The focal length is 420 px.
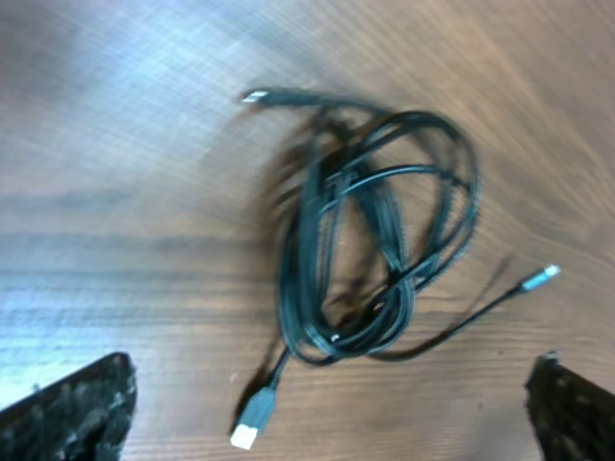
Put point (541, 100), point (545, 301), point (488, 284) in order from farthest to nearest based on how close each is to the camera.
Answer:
1. point (545, 301)
2. point (488, 284)
3. point (541, 100)

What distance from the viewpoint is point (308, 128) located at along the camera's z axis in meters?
0.21

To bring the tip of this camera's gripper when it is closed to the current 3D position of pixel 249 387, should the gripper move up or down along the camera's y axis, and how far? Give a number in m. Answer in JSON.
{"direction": "down", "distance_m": 0.057}

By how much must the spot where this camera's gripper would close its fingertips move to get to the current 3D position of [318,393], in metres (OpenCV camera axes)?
(0.001, 0.073, 0.178)

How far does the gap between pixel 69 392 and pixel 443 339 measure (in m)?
0.30

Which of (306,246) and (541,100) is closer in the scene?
(306,246)

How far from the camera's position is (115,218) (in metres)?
0.18

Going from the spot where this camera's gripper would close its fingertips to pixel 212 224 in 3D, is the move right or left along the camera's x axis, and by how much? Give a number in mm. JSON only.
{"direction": "left", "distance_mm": 51}

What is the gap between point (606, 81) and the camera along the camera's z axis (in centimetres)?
33.3

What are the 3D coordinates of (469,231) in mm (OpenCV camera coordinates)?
(120, 0, 301)

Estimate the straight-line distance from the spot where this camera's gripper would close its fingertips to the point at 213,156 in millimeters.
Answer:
127

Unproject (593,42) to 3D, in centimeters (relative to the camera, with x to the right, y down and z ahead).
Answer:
(22.4, -14.7, 30.7)

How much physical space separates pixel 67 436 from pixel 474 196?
10.88 inches

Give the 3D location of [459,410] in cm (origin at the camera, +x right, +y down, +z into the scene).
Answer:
(14.0, 16.6, 37.3)

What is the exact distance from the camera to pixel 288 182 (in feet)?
0.70

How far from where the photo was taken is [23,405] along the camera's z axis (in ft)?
0.23

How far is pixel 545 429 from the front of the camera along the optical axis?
0.277 ft

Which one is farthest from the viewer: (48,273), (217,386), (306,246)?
(217,386)

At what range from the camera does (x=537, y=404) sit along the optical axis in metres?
0.09

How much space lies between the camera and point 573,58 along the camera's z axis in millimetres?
300

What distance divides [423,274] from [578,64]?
206 millimetres

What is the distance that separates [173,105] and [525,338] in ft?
1.26

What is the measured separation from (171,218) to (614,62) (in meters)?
0.37

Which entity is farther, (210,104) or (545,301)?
(545,301)

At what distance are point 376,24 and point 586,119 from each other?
235 millimetres

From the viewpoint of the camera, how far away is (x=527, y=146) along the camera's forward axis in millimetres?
304

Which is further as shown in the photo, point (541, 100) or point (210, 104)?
point (541, 100)
